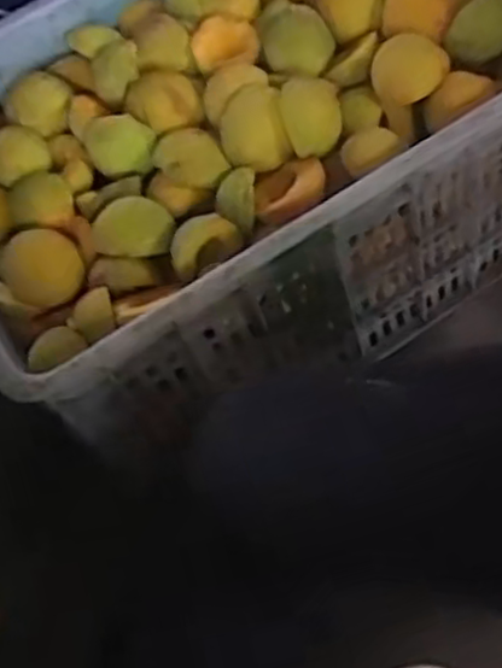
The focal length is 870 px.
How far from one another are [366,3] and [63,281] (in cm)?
34.3

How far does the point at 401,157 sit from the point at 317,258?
0.337 ft

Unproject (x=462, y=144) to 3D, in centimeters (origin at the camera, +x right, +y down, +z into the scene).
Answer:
(16.2, -14.5, 65.5)

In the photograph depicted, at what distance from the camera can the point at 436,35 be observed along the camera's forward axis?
2.277 feet

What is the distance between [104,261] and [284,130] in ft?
0.548

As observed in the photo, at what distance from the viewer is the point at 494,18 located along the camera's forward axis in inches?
27.55

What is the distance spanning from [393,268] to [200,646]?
37.6 cm

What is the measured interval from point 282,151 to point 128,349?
0.198m

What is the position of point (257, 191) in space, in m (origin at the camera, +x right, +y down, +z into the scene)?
(0.008, -0.112, 0.700)

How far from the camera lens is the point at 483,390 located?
45.2cm

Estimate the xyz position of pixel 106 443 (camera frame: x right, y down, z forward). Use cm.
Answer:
(-10.9, 8.5, 69.4)

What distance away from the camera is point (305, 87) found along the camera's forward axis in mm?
688

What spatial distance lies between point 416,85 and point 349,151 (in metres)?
0.074

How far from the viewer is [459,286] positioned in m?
0.854

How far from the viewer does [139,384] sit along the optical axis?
67.5 centimetres

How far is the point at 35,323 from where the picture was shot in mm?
714

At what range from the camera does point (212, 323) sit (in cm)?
67.1

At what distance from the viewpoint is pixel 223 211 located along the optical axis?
67.8 cm
